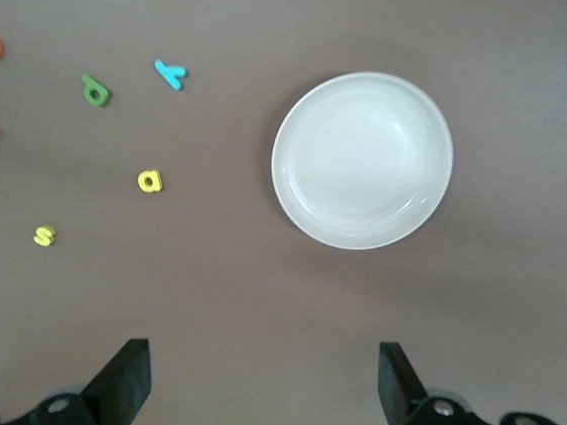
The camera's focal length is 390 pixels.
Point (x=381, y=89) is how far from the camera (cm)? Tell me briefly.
Close to 41.1 cm.
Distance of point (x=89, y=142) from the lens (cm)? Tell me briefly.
Roughly 46.1 cm from the viewpoint.
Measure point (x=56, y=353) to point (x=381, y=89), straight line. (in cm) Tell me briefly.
roughly 56.1 cm
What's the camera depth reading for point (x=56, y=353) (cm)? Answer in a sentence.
It's about 56.1 cm away.
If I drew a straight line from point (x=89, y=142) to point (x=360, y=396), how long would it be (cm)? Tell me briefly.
Close to 49.0 cm.
